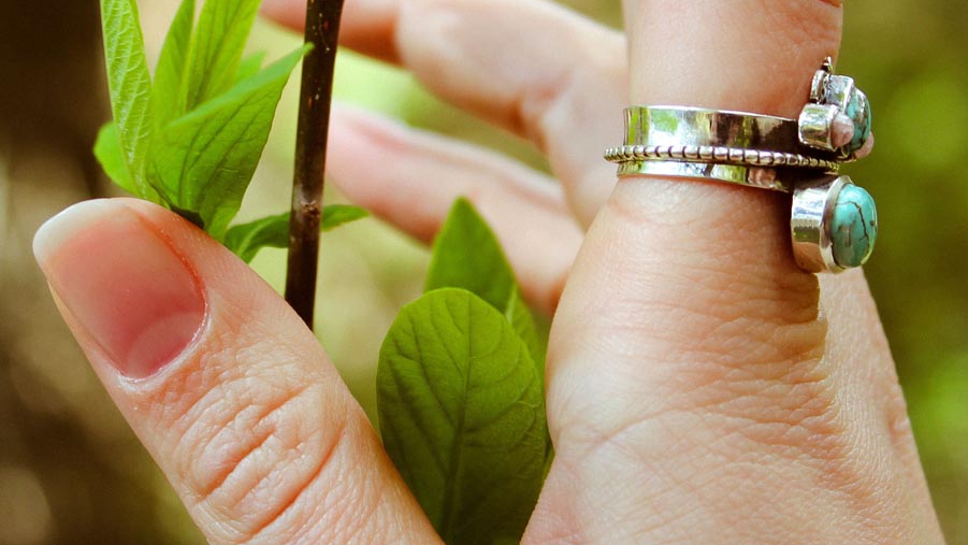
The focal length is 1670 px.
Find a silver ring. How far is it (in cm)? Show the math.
Pixel: (771, 162)
Edge pixels: (625, 118), (869, 192)
Span in pixels = sqrt((869 - 625)^2 + (192 - 118)^2) = 255 px
Physical span: about 2.3 cm
Depth = focal length * physical span / span in pixels = 1670 * 2.3 / 255 = 15.1 cm
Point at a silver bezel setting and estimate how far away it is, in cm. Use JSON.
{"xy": [814, 224], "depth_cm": 14.7}
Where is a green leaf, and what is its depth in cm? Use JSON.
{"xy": [463, 422], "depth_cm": 14.8}
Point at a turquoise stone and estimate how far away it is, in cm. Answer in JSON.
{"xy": [853, 227], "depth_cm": 14.8}
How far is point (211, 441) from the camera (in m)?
0.14
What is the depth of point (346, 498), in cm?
14.1
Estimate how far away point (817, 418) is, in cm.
15.8
